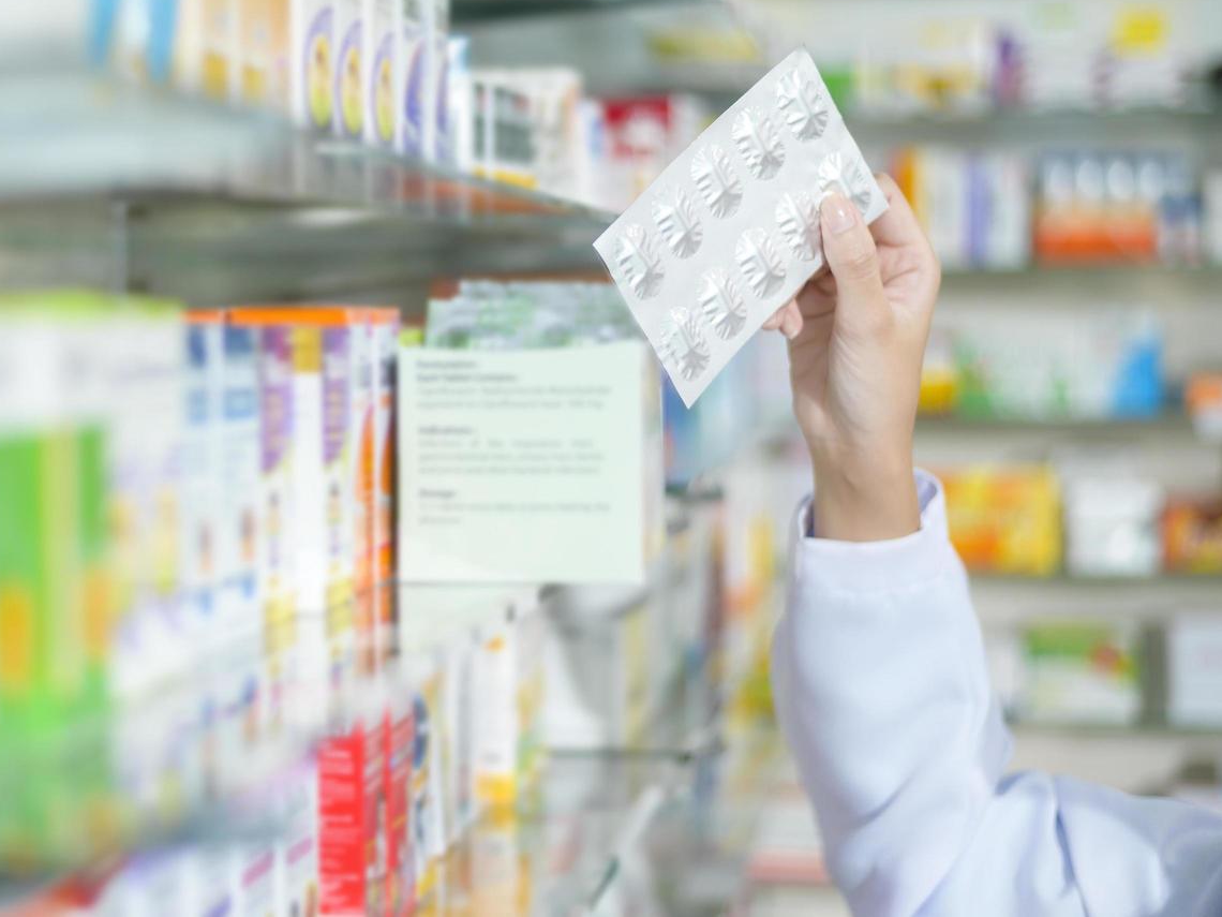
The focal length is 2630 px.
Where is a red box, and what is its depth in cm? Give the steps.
Pixel: (352, 821)
Endpoints: (348, 916), (355, 726)
Size in the image = sqrt((355 - 348)**2 + (916 - 726)**2) = 190 px
True size ~ 9.9 cm
Distance from the camera = focal length * true size / size in the image = 2630 * 9.9 / 190 = 137.0 cm
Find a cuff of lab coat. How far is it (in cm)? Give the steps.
Pixel: (877, 553)
Endpoints: (795, 568), (947, 535)
Size in the image = sqrt((947 - 795)**2 + (568 - 535)**2) = 156 px
True size ~ 8.1 cm
Distance from the camera = focal length * true size / size in the image = 2630 * 8.1 / 156 = 136.6 cm
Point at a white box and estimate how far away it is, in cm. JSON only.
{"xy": [309, 12], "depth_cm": 123.4}
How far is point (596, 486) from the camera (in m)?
1.436
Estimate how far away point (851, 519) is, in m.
1.375
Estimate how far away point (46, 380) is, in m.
0.935
